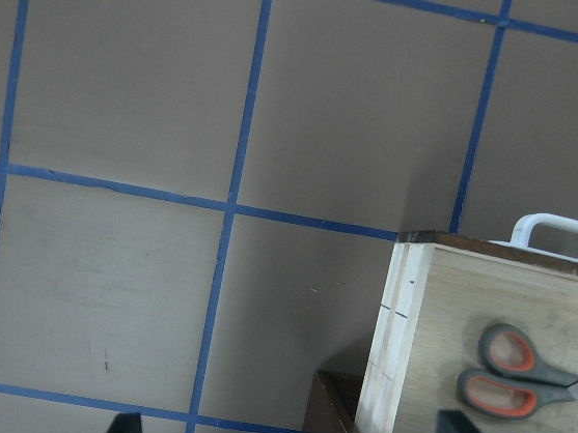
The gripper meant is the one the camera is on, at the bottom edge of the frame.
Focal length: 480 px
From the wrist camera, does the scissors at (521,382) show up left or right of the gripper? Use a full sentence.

Aligning the TCP with the scissors at (521,382) requires a shift to the right.

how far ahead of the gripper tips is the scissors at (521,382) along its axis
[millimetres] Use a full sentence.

Counting only the direction the gripper points, the scissors at (521,382) are ahead of the jaw tips by 237 mm.

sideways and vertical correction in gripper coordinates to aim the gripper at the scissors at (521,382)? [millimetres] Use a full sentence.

To line the gripper up with the scissors at (521,382) in its own frame, it should move 218 mm to the right and 80 mm down.

